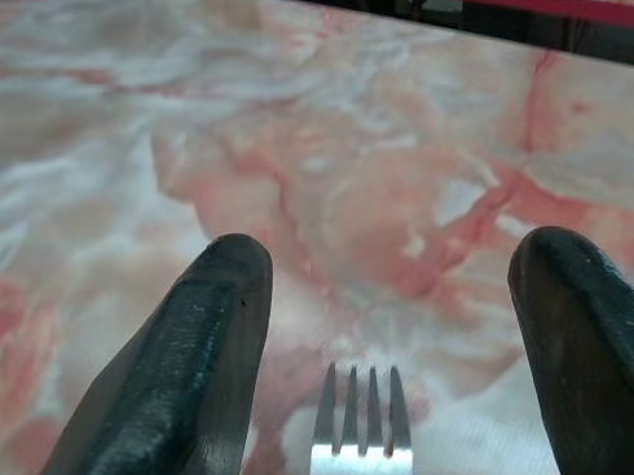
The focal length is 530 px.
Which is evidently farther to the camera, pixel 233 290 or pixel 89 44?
pixel 89 44

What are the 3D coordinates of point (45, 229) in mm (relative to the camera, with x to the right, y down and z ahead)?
(-112, -3, 227)

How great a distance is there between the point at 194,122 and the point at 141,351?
0.798 feet

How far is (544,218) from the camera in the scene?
0.214m

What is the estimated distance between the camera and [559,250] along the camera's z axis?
0.086 m

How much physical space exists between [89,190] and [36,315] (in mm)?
75

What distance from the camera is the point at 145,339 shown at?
69mm

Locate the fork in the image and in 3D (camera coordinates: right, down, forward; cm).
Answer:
(364, 454), at (1.2, 5.6, 13.5)

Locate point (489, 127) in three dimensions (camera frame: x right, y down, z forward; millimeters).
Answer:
(93, -59, 274)

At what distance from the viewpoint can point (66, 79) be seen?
0.347 meters

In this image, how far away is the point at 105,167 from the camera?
0.856 feet

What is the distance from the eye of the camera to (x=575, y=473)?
7.4 centimetres

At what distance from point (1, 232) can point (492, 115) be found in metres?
0.244

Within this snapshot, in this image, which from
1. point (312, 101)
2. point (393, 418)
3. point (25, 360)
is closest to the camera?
point (393, 418)

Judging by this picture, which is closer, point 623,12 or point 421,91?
point 421,91

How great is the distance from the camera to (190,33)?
405 mm

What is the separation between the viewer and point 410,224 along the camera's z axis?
0.708 ft

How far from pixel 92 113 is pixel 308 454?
0.244 meters
